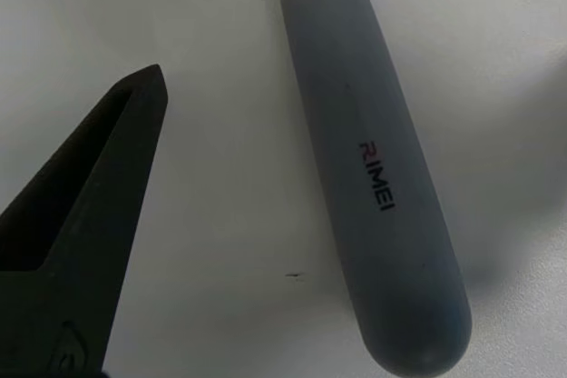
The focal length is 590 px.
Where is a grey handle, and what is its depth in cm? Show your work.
Position in the image: (403, 277)
Endpoints: (324, 192), (424, 162)
Span in the image = sqrt((424 - 324)^2 + (192 - 162)^2) = 104 px
Physical span ≈ 2.1 cm
Distance = focal length * physical span / span in the image = 590 * 2.1 / 104 = 11.9 cm
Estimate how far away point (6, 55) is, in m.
0.131
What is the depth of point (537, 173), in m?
0.133
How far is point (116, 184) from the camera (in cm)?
9.3
